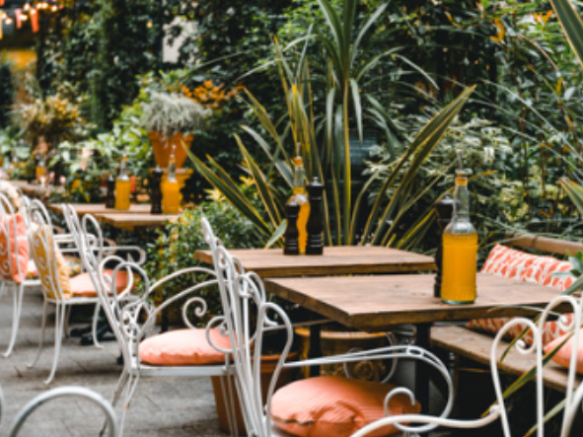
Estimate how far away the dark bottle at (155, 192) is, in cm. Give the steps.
Opposite edges: (156, 166), (154, 214)
Physical size ≈ 27.2 cm
Size in pixels = sqrt((156 - 154)^2 + (214 - 166)^2) = 48 px
Focal length ≈ 940 px
Depth = focal length * physical size / size in pixels = 940 * 27.2 / 48 = 532.7 cm
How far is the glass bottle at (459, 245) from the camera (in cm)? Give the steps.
Opposite edges: (461, 170), (458, 303)
Physical size ≈ 35.5 cm
Size in pixels = sqrt((461 - 458)^2 + (303 - 170)^2) = 133 px
Depth = focal length * physical size / size in pixels = 940 * 35.5 / 133 = 250.9 cm
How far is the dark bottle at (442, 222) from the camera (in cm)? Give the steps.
Opposite edges: (442, 197), (440, 296)
Physical size ≈ 27.6 cm
Size in pixels = sqrt((442 - 440)^2 + (296 - 197)^2) = 99 px
Depth = focal length * physical size / size in pixels = 940 * 27.6 / 99 = 262.1 cm
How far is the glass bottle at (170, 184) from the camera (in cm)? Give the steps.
Opposite edges: (170, 162), (171, 214)
Physical size ≈ 30.1 cm
Size in pixels = sqrt((171 - 170)^2 + (214 - 162)^2) = 52 px
Depth = focal length * physical size / size in pixels = 940 * 30.1 / 52 = 544.1 cm
